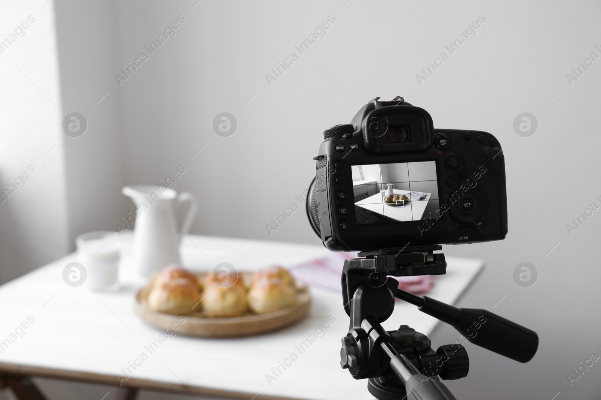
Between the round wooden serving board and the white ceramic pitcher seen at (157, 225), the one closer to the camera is the round wooden serving board.
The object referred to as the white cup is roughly 0.1 metres long.
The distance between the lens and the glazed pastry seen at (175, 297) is 1.1 metres.
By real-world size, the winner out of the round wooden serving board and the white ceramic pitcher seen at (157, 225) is the round wooden serving board.
